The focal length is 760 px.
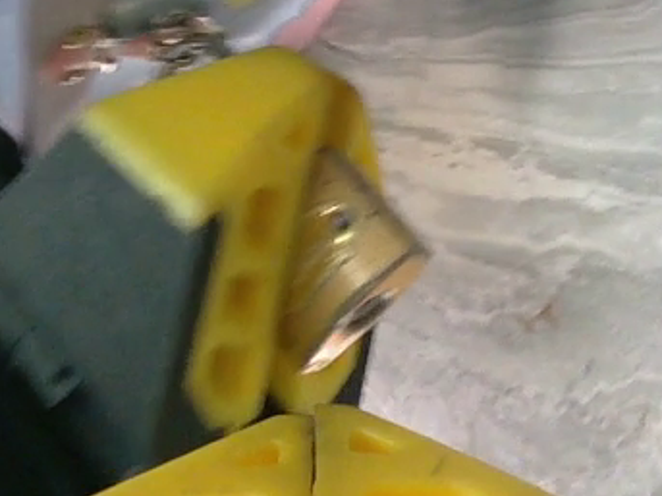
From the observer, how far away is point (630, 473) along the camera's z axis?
0.137 metres

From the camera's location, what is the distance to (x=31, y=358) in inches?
5.16

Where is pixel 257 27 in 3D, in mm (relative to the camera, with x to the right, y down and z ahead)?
(-17, -50, 168)

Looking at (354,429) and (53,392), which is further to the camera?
(53,392)

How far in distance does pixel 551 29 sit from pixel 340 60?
2.88 inches

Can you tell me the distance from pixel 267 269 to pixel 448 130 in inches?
2.11

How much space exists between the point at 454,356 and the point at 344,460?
10.2 centimetres

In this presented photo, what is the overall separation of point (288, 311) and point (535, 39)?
62 mm

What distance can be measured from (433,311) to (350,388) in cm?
3.7

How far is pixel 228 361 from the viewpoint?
12.0cm

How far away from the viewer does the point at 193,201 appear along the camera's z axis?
0.361 ft

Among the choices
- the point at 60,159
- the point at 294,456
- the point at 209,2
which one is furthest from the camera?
the point at 209,2

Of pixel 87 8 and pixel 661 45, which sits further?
pixel 87 8

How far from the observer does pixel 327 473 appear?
0.077m

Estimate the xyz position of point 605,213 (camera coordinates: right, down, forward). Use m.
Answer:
(0.044, -0.006, 0.123)

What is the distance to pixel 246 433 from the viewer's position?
0.284 feet

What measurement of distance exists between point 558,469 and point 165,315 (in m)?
0.089

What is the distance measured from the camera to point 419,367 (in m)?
0.196

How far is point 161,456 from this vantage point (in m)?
0.112

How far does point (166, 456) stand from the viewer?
0.112 meters

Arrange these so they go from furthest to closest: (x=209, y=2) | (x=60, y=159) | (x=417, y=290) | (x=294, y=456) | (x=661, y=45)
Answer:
(x=417, y=290)
(x=209, y=2)
(x=60, y=159)
(x=661, y=45)
(x=294, y=456)

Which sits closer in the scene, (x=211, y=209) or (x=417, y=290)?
(x=211, y=209)

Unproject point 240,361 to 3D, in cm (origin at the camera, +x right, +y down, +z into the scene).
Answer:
(-1.5, 1.8, 12.2)
